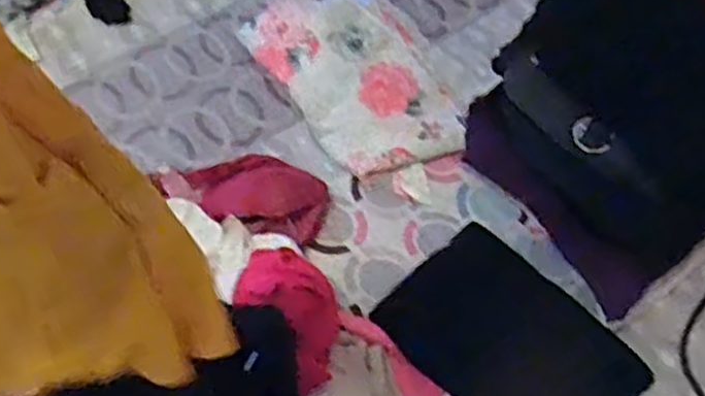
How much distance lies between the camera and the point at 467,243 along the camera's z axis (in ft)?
3.263

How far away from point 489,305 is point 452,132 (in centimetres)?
25.6

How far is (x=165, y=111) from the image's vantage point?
112.7cm

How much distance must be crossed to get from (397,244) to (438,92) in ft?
0.823

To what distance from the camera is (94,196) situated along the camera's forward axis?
22.72 inches

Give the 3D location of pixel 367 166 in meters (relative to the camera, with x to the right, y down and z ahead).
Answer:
(0.022, -0.044, 1.064)

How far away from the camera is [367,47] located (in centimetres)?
113.7

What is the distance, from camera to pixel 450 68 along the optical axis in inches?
45.99

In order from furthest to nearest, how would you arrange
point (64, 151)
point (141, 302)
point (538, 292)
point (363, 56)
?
point (363, 56), point (538, 292), point (141, 302), point (64, 151)

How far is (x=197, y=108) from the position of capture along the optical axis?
3.698 ft

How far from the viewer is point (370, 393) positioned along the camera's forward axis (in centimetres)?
88.9

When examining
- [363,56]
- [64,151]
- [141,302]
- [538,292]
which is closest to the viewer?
[64,151]

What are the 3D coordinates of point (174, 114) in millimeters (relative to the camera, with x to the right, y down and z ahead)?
(-258, -120, 1122)

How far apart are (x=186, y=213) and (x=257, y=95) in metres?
0.229

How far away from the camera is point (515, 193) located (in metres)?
1.026

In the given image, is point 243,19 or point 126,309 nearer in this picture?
point 126,309

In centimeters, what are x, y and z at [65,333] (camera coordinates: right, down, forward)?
(-25.5, 12.1, 68.5)

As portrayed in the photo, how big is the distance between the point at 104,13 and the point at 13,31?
13.2 centimetres

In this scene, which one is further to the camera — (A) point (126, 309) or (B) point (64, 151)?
(A) point (126, 309)

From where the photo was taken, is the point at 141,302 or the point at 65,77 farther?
the point at 65,77

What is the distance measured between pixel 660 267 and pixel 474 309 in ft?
0.797

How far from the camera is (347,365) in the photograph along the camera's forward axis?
2.943 ft
